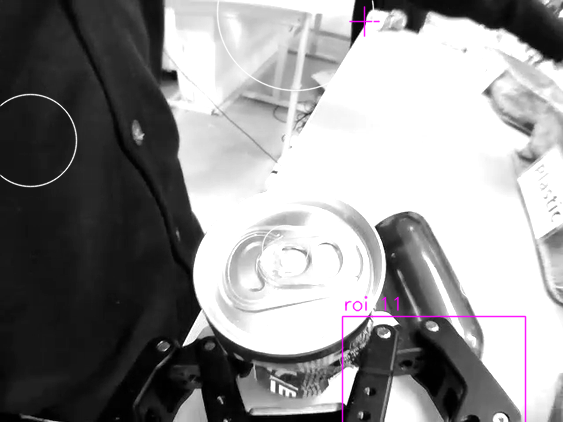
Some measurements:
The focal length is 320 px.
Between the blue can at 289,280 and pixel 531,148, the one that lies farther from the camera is pixel 531,148.
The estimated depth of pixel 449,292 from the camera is 18.5 centimetres.
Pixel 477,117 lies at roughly 45.8 centimetres from the camera.
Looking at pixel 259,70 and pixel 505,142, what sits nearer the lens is pixel 505,142.
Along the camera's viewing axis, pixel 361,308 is 9.1 centimetres out.
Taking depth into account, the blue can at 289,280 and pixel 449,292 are 14.3 centimetres apart.
